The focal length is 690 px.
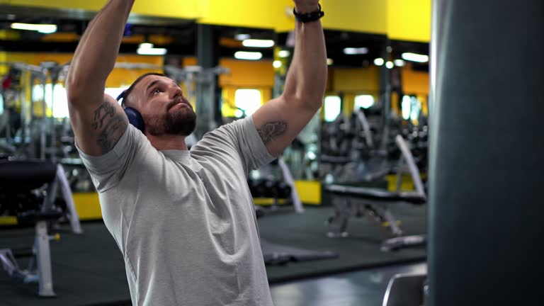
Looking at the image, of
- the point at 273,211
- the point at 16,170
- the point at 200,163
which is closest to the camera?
the point at 200,163

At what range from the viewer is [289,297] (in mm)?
3775

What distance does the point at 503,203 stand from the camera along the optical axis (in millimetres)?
776

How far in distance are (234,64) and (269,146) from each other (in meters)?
6.72

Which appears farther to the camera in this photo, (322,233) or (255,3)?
(255,3)

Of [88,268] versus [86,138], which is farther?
[88,268]

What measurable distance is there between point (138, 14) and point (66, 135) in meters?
1.47

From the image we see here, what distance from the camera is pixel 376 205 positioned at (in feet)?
18.6

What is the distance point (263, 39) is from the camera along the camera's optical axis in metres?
8.21

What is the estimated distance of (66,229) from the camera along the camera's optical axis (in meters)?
6.24

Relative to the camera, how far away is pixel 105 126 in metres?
1.13

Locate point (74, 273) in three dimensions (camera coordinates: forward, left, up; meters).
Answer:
(4.27, 1.23, -0.75)

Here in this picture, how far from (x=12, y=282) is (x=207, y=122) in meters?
3.71

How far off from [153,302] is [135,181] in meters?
0.22

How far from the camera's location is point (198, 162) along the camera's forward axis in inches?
53.7

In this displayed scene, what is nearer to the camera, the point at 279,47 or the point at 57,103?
the point at 57,103

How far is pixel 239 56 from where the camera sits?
8023mm

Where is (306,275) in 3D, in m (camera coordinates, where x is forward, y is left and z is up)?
(4.34, -0.22, -0.77)

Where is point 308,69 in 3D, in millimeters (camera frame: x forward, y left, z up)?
(1361, -72, 165)

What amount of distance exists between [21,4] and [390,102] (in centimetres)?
535

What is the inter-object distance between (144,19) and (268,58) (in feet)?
5.83

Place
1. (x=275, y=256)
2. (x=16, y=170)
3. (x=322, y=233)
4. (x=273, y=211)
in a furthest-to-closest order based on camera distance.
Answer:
1. (x=273, y=211)
2. (x=322, y=233)
3. (x=275, y=256)
4. (x=16, y=170)

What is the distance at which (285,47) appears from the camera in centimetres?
823
